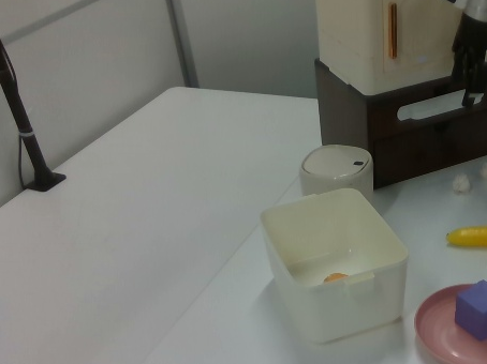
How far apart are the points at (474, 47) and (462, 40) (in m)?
0.026
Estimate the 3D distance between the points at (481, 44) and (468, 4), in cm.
7.6
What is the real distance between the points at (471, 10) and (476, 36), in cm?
5.1
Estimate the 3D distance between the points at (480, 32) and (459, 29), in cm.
4.6
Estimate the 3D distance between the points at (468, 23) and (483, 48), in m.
0.055
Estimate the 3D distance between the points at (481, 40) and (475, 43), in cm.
1.1
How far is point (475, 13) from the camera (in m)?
1.126
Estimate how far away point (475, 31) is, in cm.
115.4
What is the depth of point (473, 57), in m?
1.192
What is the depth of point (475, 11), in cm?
112.4
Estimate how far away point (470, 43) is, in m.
1.174
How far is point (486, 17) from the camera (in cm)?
112.5
